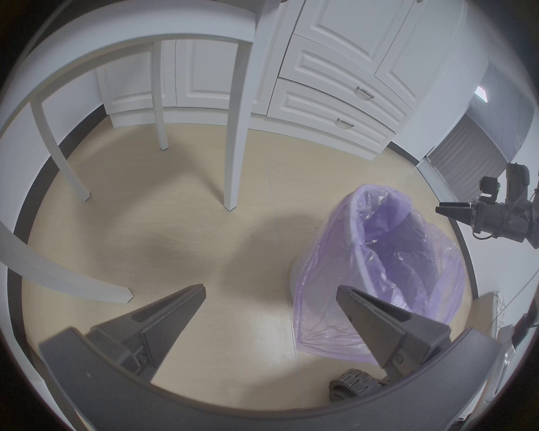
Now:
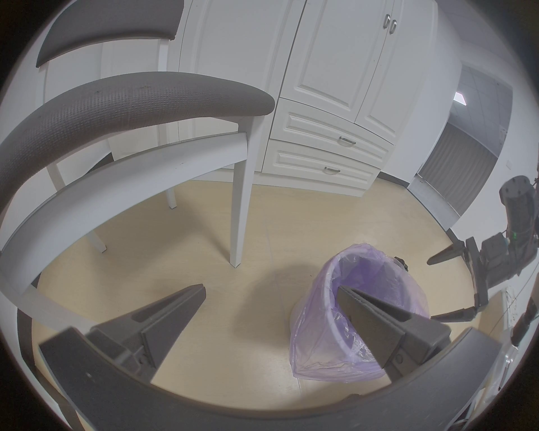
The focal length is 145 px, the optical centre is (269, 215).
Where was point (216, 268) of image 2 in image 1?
[207, 210]
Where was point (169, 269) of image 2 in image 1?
[154, 212]
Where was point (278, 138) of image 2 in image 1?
[289, 77]
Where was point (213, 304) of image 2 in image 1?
[201, 251]
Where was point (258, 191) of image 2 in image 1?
[260, 137]
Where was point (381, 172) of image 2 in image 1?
[392, 142]
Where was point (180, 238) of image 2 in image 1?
[169, 179]
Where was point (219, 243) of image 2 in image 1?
[213, 185]
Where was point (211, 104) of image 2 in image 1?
moved
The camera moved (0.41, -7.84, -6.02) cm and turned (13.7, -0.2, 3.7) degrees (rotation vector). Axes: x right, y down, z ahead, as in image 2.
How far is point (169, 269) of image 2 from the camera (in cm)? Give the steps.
Match in image 1: (154, 212)
Lens distortion: too large to triangulate
Depth ≈ 37.6 cm
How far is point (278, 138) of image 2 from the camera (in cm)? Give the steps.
Match in image 1: (289, 77)
Lens distortion: too large to triangulate
Depth ≈ 61.0 cm
